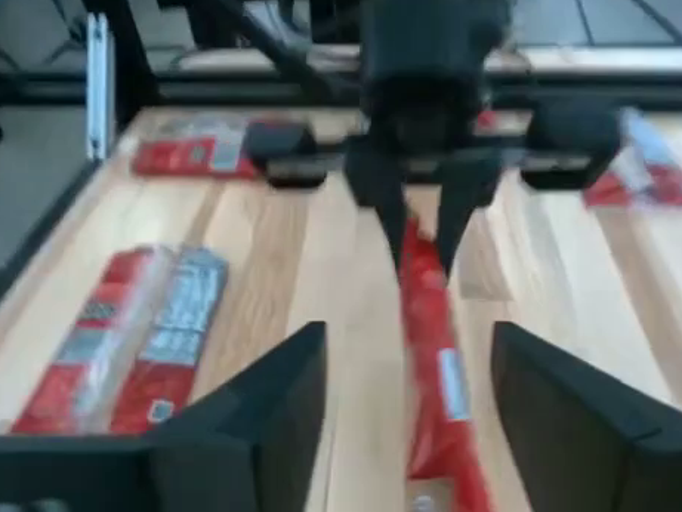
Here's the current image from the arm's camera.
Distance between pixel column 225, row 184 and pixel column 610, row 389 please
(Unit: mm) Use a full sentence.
The vector from pixel column 225, row 184 to pixel column 610, row 389 has a length of 457 mm.
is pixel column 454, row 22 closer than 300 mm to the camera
Yep
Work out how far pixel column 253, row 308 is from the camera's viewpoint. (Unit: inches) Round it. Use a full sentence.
The z-distance from the camera to pixel column 253, row 308 is 15 in.
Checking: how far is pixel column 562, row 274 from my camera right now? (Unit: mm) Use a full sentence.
From the viewpoint of this photo, pixel column 562, row 274 is 382 mm away.
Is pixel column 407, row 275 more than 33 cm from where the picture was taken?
Nope
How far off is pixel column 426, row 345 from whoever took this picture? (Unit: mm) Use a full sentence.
From the lens, pixel column 426, row 345 is about 176 mm away.
